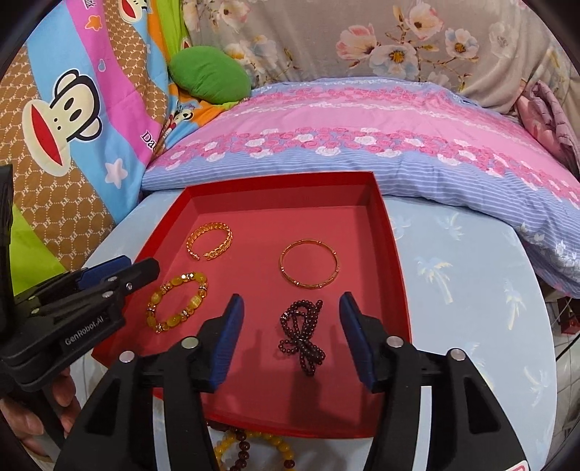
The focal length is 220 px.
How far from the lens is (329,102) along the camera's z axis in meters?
0.535

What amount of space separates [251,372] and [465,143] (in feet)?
1.659

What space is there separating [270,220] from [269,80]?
3.085ft

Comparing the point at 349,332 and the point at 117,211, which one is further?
the point at 117,211

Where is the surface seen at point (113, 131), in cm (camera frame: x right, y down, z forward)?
(-37.1, -23.4, 31.3)

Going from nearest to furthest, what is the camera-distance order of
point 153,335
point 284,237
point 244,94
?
point 153,335
point 284,237
point 244,94

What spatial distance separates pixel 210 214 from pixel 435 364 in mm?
303

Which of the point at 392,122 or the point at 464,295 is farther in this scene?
the point at 392,122

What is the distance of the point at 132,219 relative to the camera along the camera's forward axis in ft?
1.137

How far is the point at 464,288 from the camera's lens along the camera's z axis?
6.40 inches

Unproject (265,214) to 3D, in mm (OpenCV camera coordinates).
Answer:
(-32, -36, 277)

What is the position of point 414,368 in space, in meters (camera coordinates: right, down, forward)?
(0.042, 0.042, 0.059)

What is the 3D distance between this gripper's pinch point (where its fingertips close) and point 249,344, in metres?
0.070

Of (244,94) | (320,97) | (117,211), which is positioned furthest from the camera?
(244,94)

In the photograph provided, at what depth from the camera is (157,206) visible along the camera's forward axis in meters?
0.359

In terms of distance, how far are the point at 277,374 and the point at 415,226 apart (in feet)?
0.679

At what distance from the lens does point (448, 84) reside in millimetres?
612

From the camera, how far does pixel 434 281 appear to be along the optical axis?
0.176 metres

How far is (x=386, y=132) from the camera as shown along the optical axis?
1.140ft

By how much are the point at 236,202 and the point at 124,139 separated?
33.3 cm

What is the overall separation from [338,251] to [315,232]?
37 millimetres

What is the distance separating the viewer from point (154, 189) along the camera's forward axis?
1.319 ft

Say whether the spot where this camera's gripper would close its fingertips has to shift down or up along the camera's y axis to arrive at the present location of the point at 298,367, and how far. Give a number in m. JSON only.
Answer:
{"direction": "down", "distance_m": 0.056}

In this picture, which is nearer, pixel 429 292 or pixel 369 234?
pixel 429 292

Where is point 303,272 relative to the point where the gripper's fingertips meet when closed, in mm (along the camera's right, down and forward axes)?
(10, -9, 81)

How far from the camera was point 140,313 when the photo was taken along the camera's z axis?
0.187 m

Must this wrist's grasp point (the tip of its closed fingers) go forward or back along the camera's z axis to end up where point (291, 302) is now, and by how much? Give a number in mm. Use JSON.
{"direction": "forward", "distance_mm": 61}
